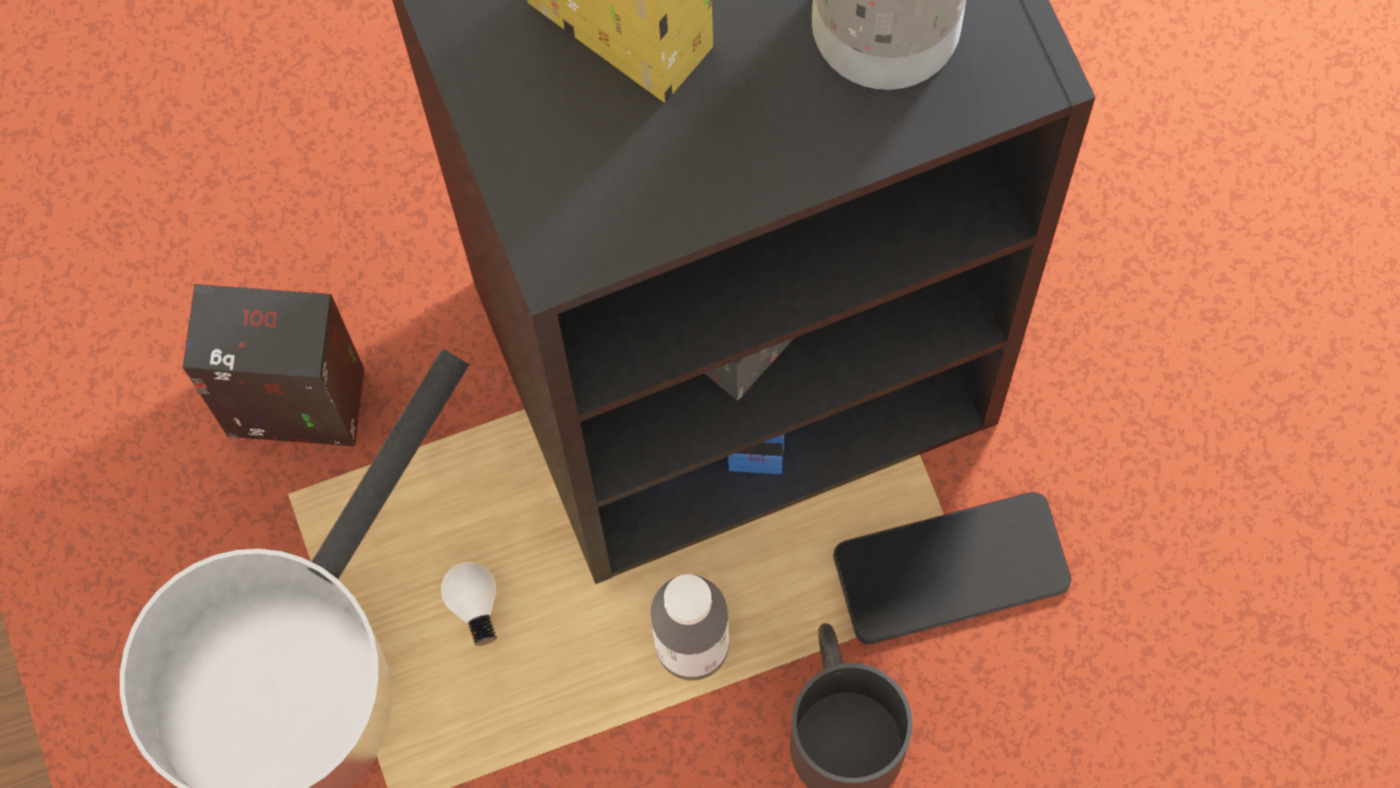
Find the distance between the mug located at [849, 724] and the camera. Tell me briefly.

Roughly 1.95 m.

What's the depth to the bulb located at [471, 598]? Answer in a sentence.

I'd estimate 1.95 m.

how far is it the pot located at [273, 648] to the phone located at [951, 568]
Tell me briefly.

approx 0.47 m

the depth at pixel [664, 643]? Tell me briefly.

1.87 m or so.

